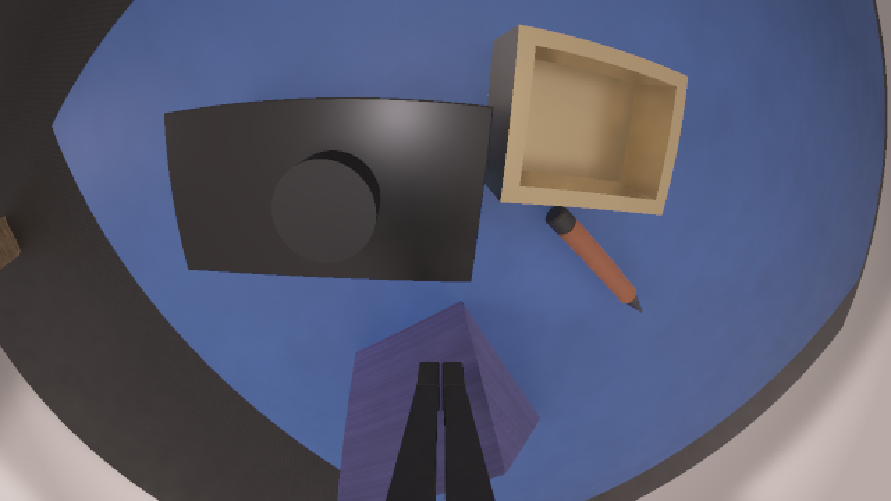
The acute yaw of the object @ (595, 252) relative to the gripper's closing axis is 41 degrees.
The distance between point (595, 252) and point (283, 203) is 15.3cm.
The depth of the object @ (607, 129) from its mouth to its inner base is 3.1cm.
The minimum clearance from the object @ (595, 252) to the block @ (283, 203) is 4.8cm.
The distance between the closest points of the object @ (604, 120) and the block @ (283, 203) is 1.2cm.
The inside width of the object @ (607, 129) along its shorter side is 5.3cm.
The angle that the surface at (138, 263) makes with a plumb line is 90 degrees.
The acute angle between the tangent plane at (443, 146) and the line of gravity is 90 degrees.
